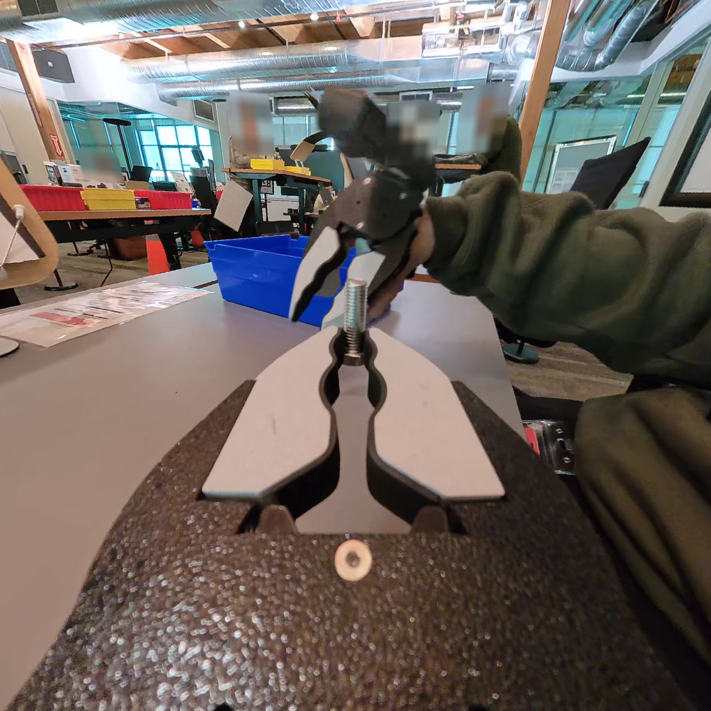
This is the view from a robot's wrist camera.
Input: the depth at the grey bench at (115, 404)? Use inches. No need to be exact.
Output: 11 inches
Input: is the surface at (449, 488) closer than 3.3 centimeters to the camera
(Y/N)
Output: N
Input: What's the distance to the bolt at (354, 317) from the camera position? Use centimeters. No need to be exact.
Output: 12 centimeters
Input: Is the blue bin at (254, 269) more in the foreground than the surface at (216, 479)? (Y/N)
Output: N
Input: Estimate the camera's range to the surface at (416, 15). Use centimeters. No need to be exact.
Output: 413 centimeters
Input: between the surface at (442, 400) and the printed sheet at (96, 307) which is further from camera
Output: The printed sheet at (96, 307)
